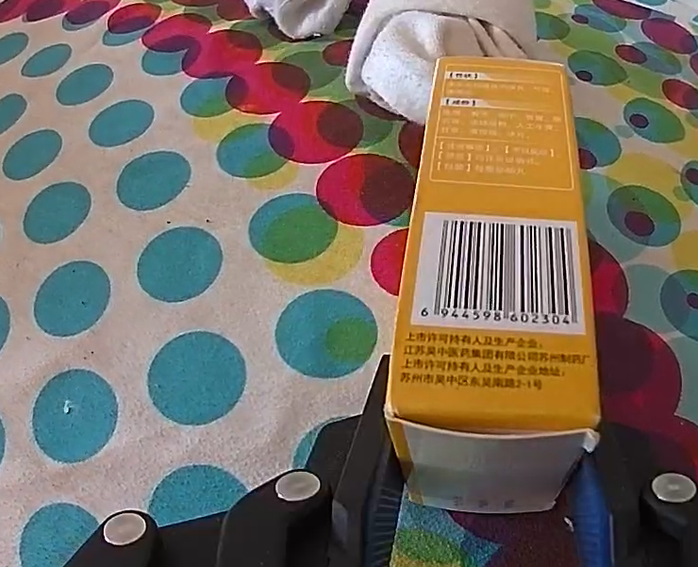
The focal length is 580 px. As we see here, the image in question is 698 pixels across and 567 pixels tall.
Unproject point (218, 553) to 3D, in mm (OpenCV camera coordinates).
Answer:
(-19, 35, 70)

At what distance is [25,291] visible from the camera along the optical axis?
149 mm

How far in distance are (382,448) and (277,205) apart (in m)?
0.09

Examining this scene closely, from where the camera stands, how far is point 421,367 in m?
0.08

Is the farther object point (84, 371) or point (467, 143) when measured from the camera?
point (84, 371)

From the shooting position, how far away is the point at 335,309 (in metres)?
0.14

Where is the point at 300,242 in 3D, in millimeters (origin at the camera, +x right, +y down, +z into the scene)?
(-13, -11, 156)

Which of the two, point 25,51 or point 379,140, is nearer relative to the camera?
point 379,140

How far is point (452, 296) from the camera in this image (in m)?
0.08

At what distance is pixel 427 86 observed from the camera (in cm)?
13.3

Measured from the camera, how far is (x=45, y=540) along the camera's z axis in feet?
0.37

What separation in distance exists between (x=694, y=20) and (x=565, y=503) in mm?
235

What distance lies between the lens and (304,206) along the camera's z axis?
6.43 inches

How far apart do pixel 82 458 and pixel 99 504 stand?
1.2 centimetres

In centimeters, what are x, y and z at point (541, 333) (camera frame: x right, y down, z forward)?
(2.7, 0.7, 7.8)

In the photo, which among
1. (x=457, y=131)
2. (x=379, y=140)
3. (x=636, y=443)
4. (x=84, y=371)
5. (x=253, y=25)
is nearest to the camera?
(x=636, y=443)

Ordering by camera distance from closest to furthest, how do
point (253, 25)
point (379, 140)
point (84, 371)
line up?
1. point (84, 371)
2. point (379, 140)
3. point (253, 25)

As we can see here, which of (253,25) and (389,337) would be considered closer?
(389,337)

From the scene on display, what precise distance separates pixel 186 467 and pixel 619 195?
143 mm

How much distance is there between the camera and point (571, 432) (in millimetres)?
74

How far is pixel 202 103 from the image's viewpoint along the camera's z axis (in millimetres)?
190

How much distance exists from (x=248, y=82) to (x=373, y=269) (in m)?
0.09

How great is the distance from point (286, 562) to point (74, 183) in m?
0.15
